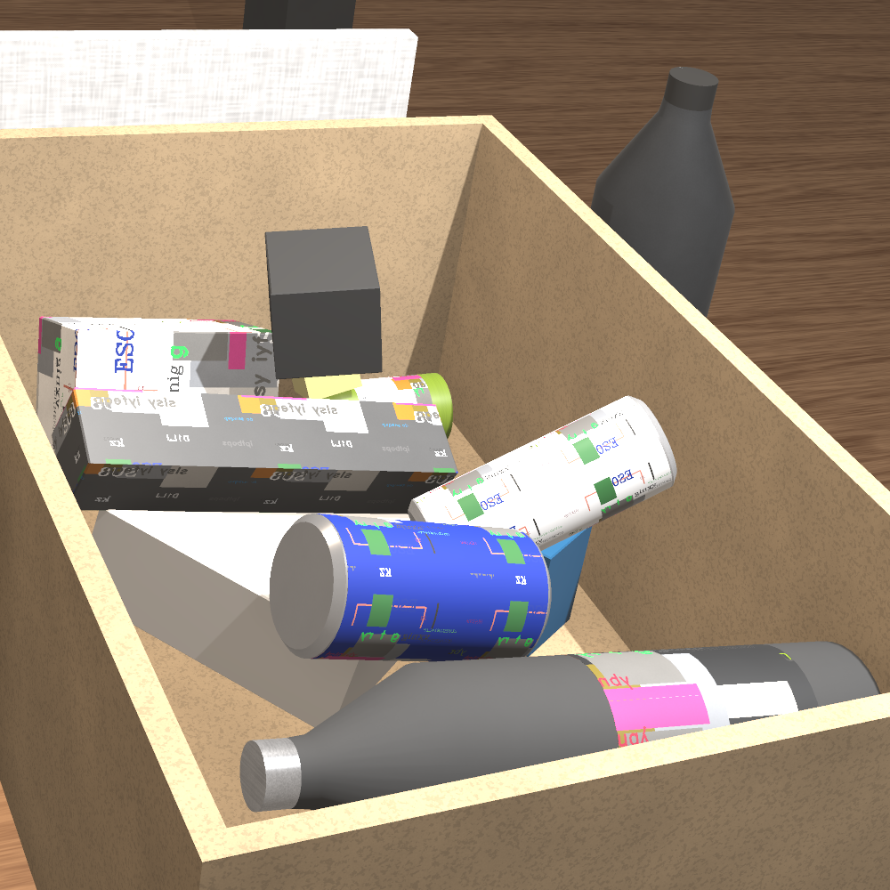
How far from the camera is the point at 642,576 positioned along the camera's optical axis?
1080 millimetres

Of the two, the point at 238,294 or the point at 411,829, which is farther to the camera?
the point at 238,294

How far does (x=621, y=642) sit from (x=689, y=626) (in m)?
0.08

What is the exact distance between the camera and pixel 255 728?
99.1cm

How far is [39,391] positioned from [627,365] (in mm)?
347

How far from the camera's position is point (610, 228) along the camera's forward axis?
1095 millimetres

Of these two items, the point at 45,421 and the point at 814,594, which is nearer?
the point at 814,594

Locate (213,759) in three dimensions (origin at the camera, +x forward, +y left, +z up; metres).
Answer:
(0.965, 0.125, -0.169)

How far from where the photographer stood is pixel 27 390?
1.17m

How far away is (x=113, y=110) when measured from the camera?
4.829 ft

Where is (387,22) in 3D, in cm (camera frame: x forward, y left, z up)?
(448.5, 14.3, 105.4)

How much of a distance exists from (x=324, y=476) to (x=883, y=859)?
33.1 centimetres

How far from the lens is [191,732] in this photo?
3.214 feet

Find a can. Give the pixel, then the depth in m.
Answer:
(562, 477), 0.910 m

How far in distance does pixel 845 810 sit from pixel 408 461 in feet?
0.99

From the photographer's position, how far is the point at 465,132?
1204 mm

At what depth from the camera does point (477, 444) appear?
49.73 inches

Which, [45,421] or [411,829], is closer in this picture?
[411,829]
